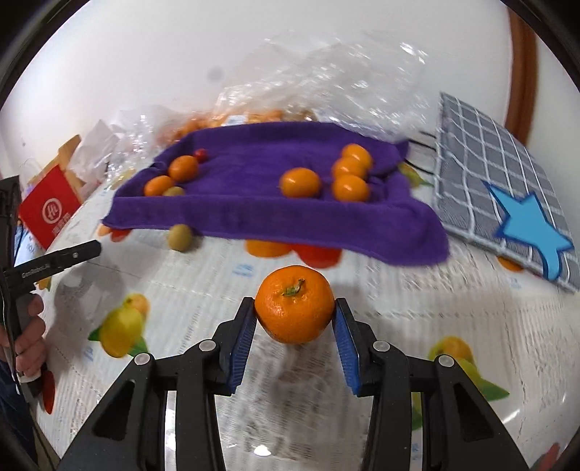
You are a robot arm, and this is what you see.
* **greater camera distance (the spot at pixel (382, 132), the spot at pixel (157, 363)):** the spot at pixel (382, 132)
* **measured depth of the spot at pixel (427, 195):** 8.7 inches
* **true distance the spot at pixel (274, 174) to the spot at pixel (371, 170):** 4.4 inches
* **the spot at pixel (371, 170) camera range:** 8.7 inches
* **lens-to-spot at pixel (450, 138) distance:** 8.7 inches
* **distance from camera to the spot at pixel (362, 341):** 3.1 inches
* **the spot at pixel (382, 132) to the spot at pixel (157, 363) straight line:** 12.5 inches
